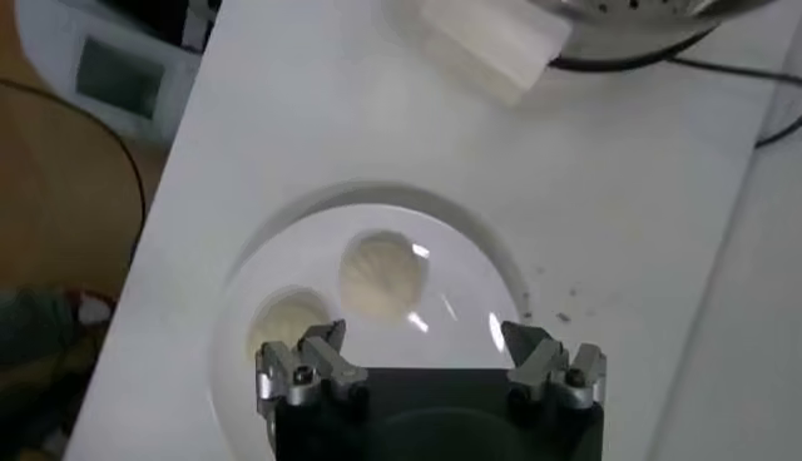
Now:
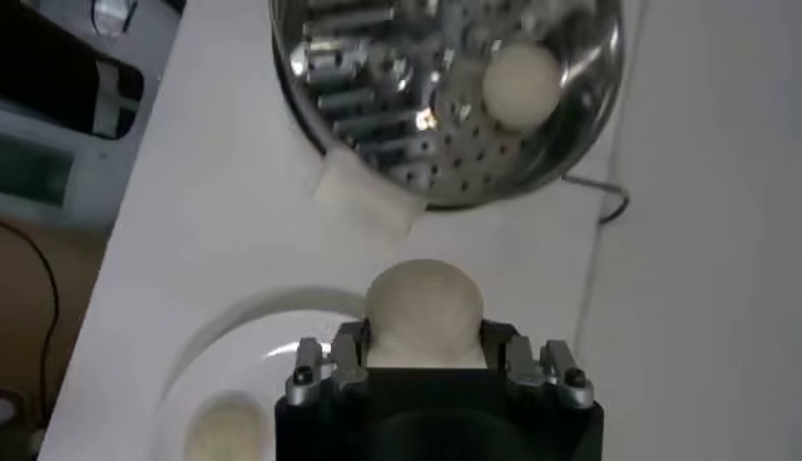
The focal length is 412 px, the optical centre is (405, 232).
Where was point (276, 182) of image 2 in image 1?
[365, 58]
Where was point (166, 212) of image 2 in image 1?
[244, 82]
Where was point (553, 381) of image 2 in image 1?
on the gripper
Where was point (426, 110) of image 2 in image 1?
out of view
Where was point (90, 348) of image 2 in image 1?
[162, 221]
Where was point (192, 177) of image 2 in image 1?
[274, 45]
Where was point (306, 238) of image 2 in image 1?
[393, 126]
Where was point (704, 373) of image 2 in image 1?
out of view
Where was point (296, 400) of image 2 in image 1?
on the gripper
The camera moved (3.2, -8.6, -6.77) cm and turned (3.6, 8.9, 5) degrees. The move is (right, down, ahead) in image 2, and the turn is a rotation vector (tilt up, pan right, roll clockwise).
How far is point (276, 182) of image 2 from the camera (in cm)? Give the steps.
In image 1: (365, 58)
Lens distortion: small
Without the rotation = (365, 58) rotated by (-3.6, -8.9, -5) degrees = (287, 90)
Parallax in y = 90 - 182 = -92 px
Pixels from centre = 90 - 232 = -142 px
Depth = (focal length * move down - pixels from centre * move ahead) / parallax = (412 * (-8.6) - (-142) * (-6.77)) / (-92) = (-3543.2 - 961.34) / (-92) = -4504.54 / (-92) = 49.0 cm
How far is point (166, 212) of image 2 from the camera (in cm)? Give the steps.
In image 1: (244, 82)
Lens distortion: small
Without the rotation = (244, 82) rotated by (-3.6, -8.9, -5) degrees = (157, 118)
Parallax in y = 118 - 212 = -94 px
Pixels from centre = 118 - 232 = -114 px
Depth = (focal length * move down - pixels from centre * move ahead) / parallax = (412 * (-8.6) - (-114) * (-6.77)) / (-94) = (-3543.2 - 771.78) / (-94) = -4314.98 / (-94) = 45.9 cm
